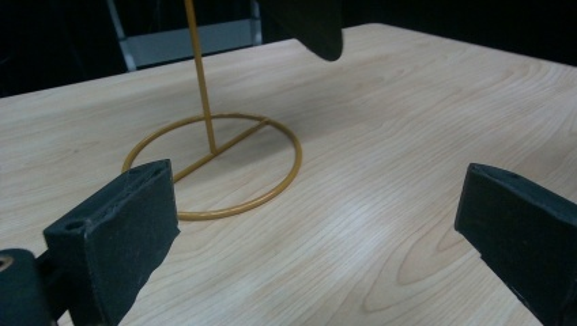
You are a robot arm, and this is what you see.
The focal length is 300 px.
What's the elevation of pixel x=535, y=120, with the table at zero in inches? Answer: 0.0 inches
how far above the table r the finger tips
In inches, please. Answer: 3.3 inches
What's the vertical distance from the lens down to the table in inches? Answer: 6.2 inches
